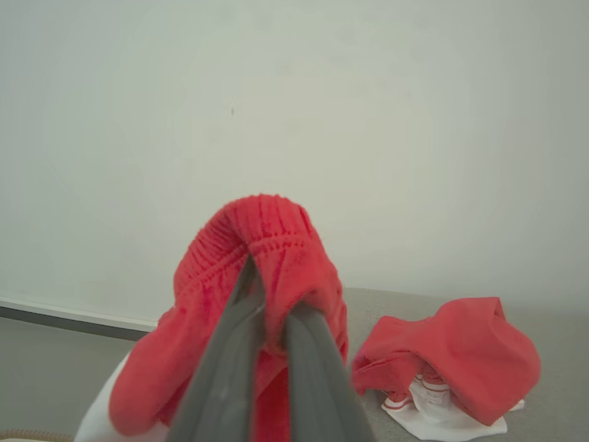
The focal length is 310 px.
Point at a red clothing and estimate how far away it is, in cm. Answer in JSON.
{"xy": [480, 354], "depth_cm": 27.7}
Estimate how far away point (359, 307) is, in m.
0.482
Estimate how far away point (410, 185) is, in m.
0.588
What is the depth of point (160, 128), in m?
0.591
